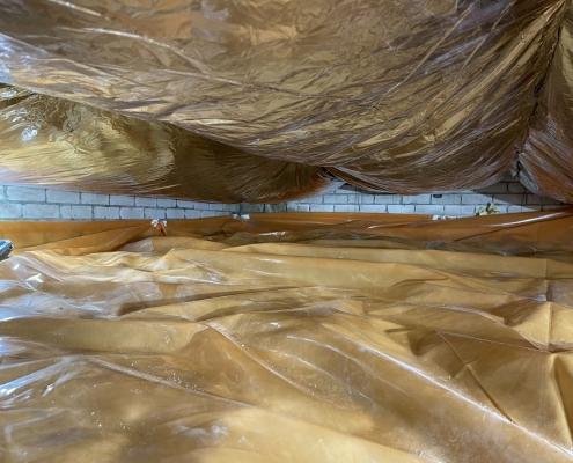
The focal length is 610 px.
The front-to-back separation from point (197, 34) back to point (553, 217) is 1.84 m.
The depth at the white painted brick at pixel (26, 193) is 3.11 m.
From the lens, point (90, 332) is about 1.77 m away.
